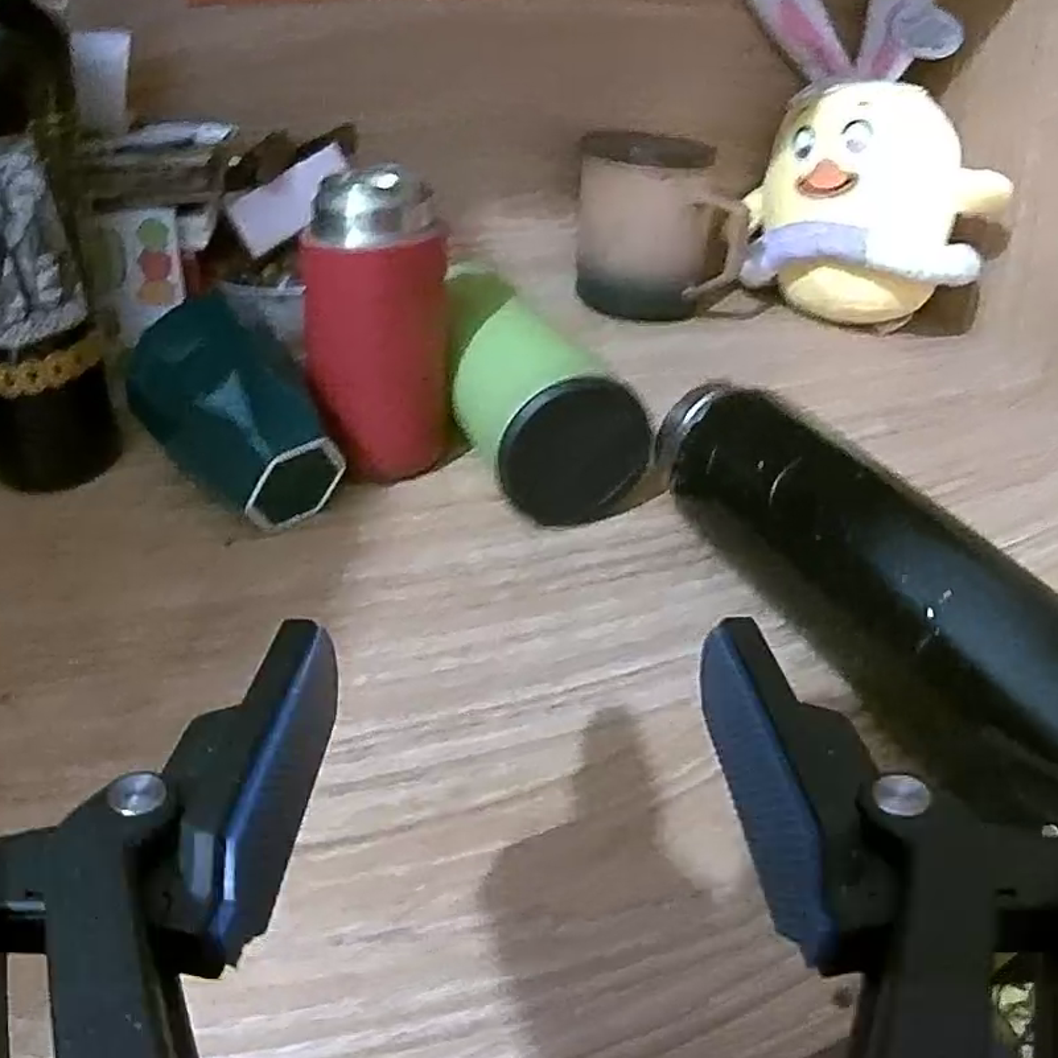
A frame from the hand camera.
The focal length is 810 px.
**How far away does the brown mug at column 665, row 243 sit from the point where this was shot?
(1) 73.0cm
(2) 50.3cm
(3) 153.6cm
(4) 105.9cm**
(2) 50.3cm

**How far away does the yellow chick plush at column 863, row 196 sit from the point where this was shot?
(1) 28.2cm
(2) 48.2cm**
(2) 48.2cm

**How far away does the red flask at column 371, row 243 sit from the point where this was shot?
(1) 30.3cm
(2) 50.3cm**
(1) 30.3cm

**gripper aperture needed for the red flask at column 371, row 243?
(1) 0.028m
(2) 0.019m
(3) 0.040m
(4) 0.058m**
(4) 0.058m

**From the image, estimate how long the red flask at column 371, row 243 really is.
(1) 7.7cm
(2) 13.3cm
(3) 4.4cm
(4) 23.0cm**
(2) 13.3cm

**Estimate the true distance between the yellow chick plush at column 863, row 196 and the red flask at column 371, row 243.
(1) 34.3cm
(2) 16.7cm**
(1) 34.3cm

